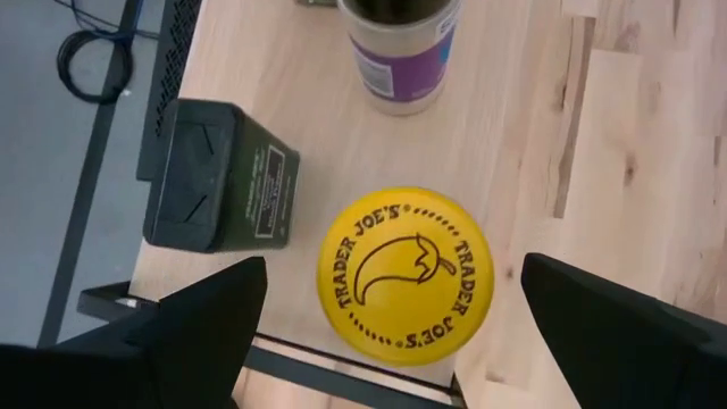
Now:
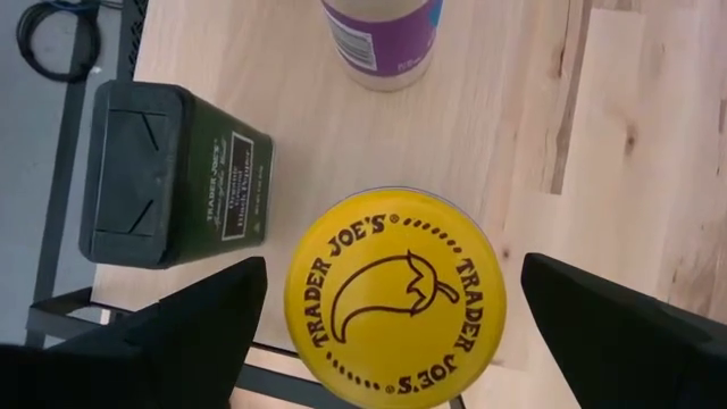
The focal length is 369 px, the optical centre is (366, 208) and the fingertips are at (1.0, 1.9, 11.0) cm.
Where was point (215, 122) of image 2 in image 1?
[257, 135]
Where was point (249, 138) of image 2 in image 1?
[281, 151]
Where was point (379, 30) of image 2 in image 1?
[398, 63]
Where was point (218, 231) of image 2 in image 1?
[253, 228]
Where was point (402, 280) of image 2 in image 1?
[412, 256]
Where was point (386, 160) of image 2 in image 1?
[400, 176]
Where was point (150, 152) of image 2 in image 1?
[207, 156]
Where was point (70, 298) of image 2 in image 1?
[114, 288]
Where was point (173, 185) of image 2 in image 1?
[224, 184]
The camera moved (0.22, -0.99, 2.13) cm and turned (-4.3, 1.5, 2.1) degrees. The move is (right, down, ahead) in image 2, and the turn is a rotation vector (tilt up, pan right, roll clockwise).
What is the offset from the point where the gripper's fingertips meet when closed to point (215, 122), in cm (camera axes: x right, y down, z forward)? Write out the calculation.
Same point in image 1: (257, 135)
Lens distortion: small
With the camera's turn undone = (257, 135) rotated by (4.3, -1.5, -2.1) degrees = (241, 109)
Disparity in x = 241 - 215 = 26 px
Pixels from centre = 241 - 366 = -125 px
Depth = (focal length · move right - pixels from centre · move ahead) / disparity = (369 · 0.22 - (-125) · 2.13) / 26 = (81.18 - (-266.25)) / 26 = 347.43 / 26 = 13.4 cm
Right of the camera = (x - centre x) · depth / focal length = (215 - 366) · 13.4 / 369 = -5.5 cm
Down from the camera = (y - centre y) · depth / focal length = (122 - 208) · 13.4 / 369 = -3.1 cm
From the fingertips = (right, down, depth) - fingertips = (-5.5, -3.1, 13.4) - (1.0, 1.9, 11.0) = (-6.5, -5.0, 2.4) cm
Between the fingers? no
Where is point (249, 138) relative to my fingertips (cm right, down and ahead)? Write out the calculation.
Same point in image 1: (281, 151)
Lens distortion: small
With the camera's turn undone = (281, 151) rotated by (4.3, -1.5, -2.1) degrees = (267, 125)
Disparity in x = 267 - 249 = 18 px
Pixels from centre = 267 - 366 = -99 px
Depth = (focal length · move right - pixels from centre · move ahead) / disparity = (369 · 0.22 - (-99) · 2.13) / 18 = (81.18 - (-210.87)) / 18 = 292.05 / 18 = 16.2 cm
Right of the camera = (x - centre x) · depth / focal length = (249 - 366) · 16.2 / 369 = -5.1 cm
Down from the camera = (y - centre y) · depth / focal length = (138 - 208) · 16.2 / 369 = -3.1 cm
From the fingertips = (right, down, depth) - fingertips = (-5.1, -3.1, 16.2) - (1.0, 1.9, 11.0) = (-6.1, -5.0, 5.2) cm
Between the fingers? no
